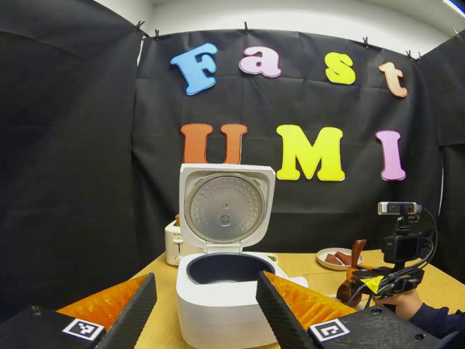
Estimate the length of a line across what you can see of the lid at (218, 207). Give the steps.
True span ≈ 21.6 cm
Edge pixels: (179, 207), (270, 207)
Span in the image = 270 - 179 = 91 px
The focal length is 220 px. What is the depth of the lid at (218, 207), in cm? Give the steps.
Depth = focal length × true span / span in the image = 220 × 21.6 / 91 = 52.2 cm
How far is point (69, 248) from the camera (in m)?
0.697
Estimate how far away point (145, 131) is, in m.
1.034
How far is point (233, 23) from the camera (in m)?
1.014
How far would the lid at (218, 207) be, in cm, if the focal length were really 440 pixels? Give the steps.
Depth = focal length × true span / span in the image = 440 × 21.6 / 91 = 104.4 cm
